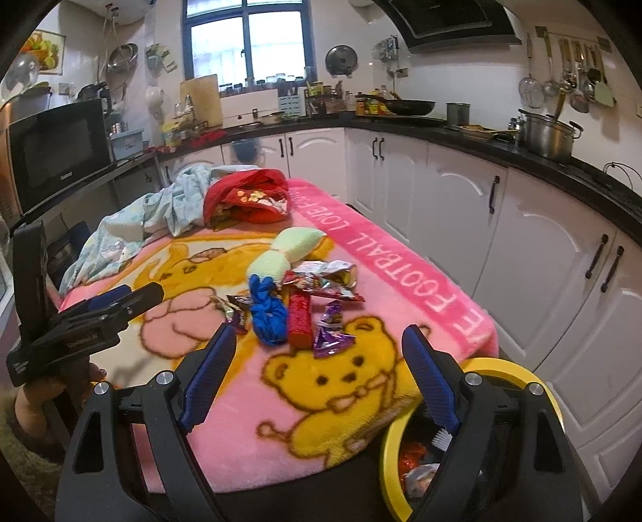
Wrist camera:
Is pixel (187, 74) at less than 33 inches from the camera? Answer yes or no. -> no
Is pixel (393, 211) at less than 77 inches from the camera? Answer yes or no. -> yes
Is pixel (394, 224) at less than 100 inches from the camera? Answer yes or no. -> yes
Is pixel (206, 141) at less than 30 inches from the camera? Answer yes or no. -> no
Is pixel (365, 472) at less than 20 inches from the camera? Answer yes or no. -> yes
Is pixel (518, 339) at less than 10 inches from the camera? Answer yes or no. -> no
